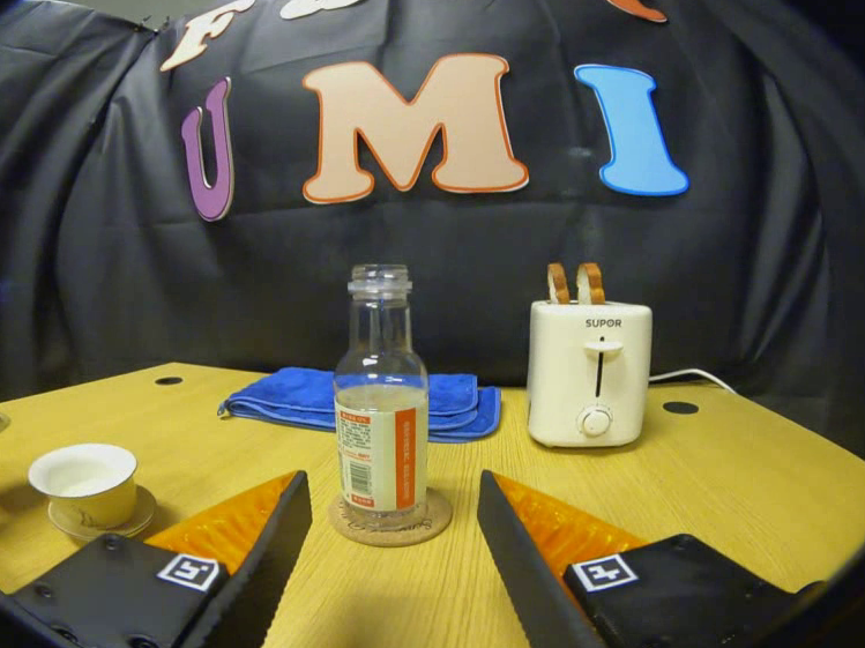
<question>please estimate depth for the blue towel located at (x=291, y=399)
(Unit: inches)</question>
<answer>It's 19.0 inches away.</answer>
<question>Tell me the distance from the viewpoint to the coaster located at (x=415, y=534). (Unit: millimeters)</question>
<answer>Somewhere near 209 millimeters.</answer>
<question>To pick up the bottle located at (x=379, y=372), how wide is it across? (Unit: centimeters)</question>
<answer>My estimate is 5.3 centimeters.</answer>
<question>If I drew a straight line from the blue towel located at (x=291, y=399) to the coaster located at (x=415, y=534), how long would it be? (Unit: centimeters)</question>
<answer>Roughly 32.0 centimeters.</answer>
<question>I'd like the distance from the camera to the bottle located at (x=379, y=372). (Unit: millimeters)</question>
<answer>206 millimeters from the camera.</answer>
